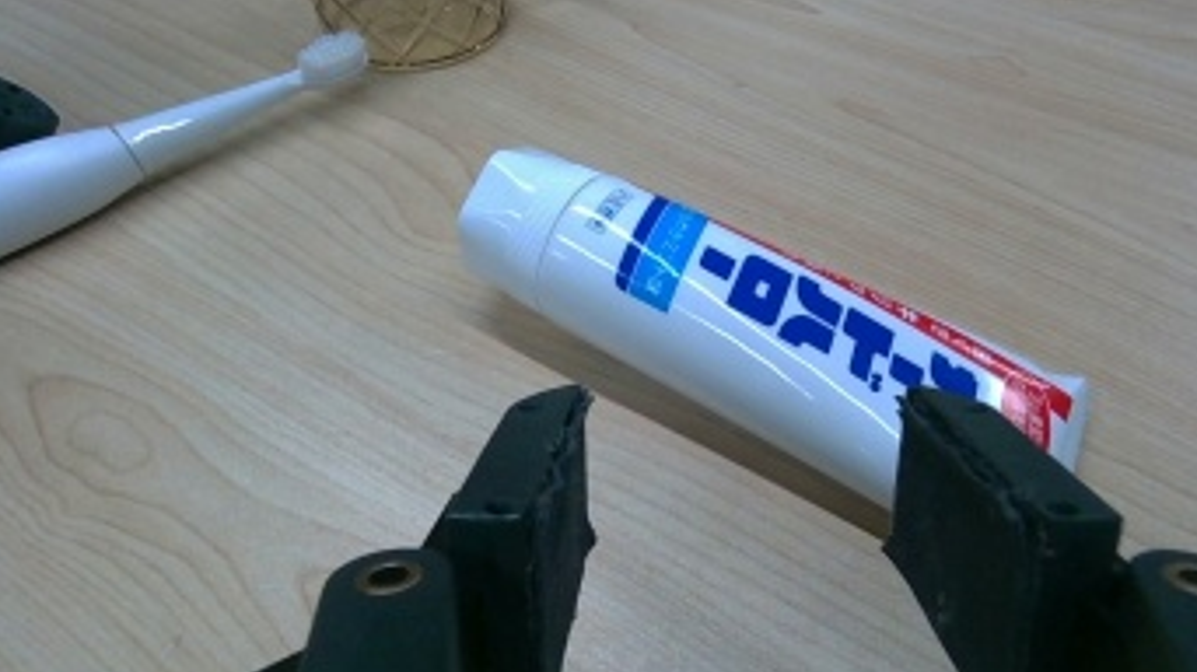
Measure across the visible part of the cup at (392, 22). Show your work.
Physical size ~ 6.3 cm
Edges: (323, 22), (502, 22)
Size in pixels = 502 - 323 = 179 px
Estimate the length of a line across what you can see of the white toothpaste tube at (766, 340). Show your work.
Physical size ~ 4.1 cm
Edges: (732, 420), (801, 260)
Size in pixels = sqrt((801 - 732)**2 + (420 - 260)**2) = 174 px
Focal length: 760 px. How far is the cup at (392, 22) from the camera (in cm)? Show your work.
Depth = focal length * physical size / size in pixels = 760 * 6.3 / 179 = 26.7 cm
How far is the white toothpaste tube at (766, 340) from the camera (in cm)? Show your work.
Depth = focal length * physical size / size in pixels = 760 * 4.1 / 174 = 17.9 cm
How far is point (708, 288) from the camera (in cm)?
16.9
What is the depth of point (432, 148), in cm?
25.0
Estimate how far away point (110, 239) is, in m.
0.223
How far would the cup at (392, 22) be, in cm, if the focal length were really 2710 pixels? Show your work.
Depth = focal length * physical size / size in pixels = 2710 * 6.3 / 179 = 95.4 cm
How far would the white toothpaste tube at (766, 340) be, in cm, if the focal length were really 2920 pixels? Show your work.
Depth = focal length * physical size / size in pixels = 2920 * 4.1 / 174 = 68.8 cm
